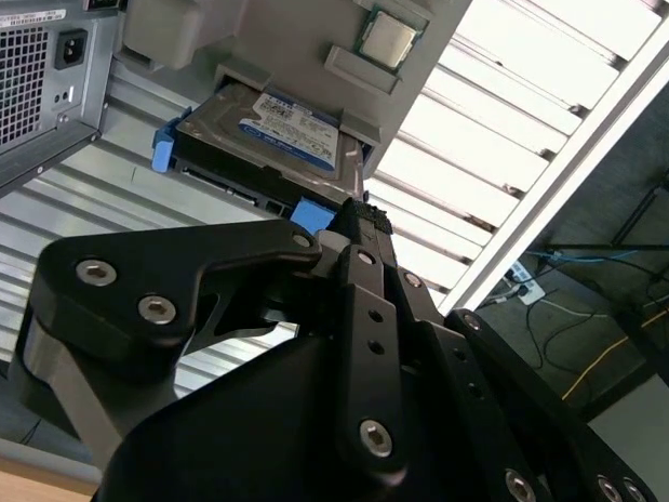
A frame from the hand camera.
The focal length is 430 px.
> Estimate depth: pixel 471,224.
About 39.9 cm
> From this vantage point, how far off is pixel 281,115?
About 28.4 cm
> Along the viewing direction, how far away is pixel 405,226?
About 40.3 cm
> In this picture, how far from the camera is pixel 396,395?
About 7.4 cm
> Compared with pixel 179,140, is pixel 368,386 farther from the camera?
No
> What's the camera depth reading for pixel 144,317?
About 7.0 cm
